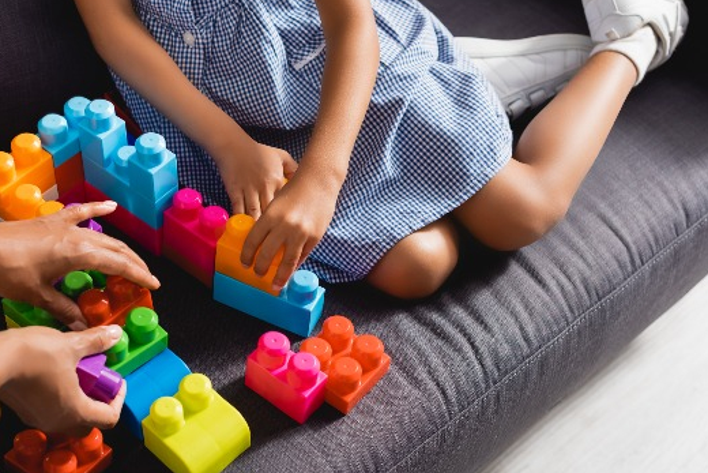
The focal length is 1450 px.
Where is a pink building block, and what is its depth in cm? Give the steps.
Location: (192, 233)
Edges: (187, 188), (200, 281)
Apparent size = √((200 - 187)² + (281 - 188)²) = 94 px
Physical size ≈ 6.5 cm
Distance from the camera = focal length × physical size / apparent size = 1450 × 6.5 / 94 = 100.3 cm
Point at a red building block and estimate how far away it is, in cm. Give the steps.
Location: (57, 464)
Edges: (6, 464), (110, 462)
Apparent size = √((110 - 6)² + (464 - 462)²) = 104 px
Physical size ≈ 6.5 cm
Distance from the camera = focal length × physical size / apparent size = 1450 × 6.5 / 104 = 90.6 cm
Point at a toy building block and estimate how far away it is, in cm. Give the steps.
Location: (195, 431)
Edges: (170, 397), (221, 470)
Apparent size = √((221 - 170)² + (470 - 397)²) = 89 px
Physical size ≈ 5.6 cm
Distance from the camera = focal length × physical size / apparent size = 1450 × 5.6 / 89 = 91.2 cm
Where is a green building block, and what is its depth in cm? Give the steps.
Location: (136, 341)
Edges: (116, 370), (157, 315)
Apparent size = √((157 - 116)² + (370 - 315)²) = 69 px
Physical size ≈ 4.4 cm
Distance from the camera = focal length × physical size / apparent size = 1450 × 4.4 / 69 = 92.5 cm
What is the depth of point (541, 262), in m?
1.06
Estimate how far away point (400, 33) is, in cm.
111.1
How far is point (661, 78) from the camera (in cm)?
120.2
